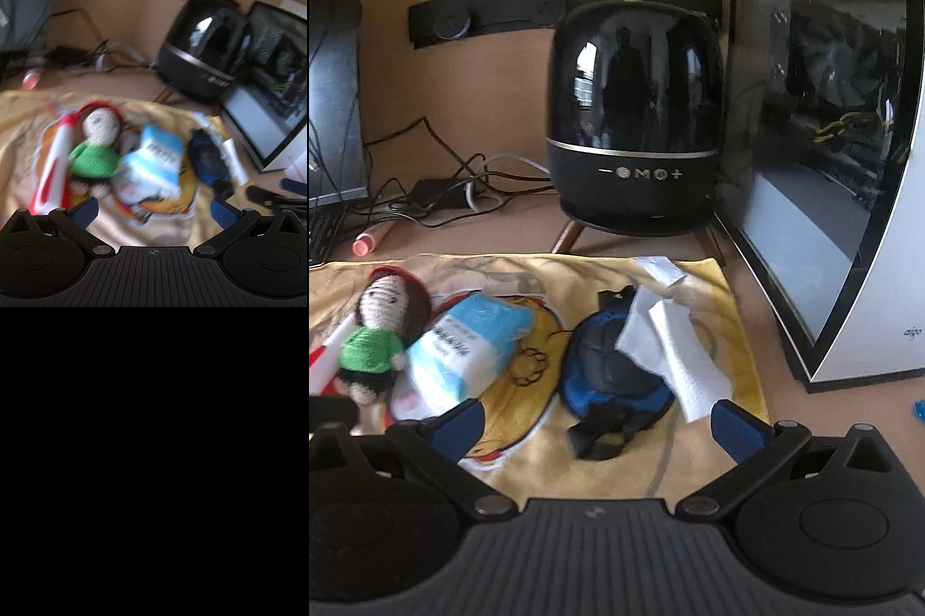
The yellow towel at (511, 273) sits 39.3 centimeters from the camera.
In this photo, of pixel (751, 365) and pixel (430, 57), the more distant one is pixel (430, 57).
The z-distance from the camera to the white tissue at (684, 359) is 25.7 centimeters.
The z-distance from the camera to the blue pouch at (612, 367) is 26.4 centimeters.
Of pixel (360, 268) and pixel (825, 212), the more remote from the camera is pixel (360, 268).
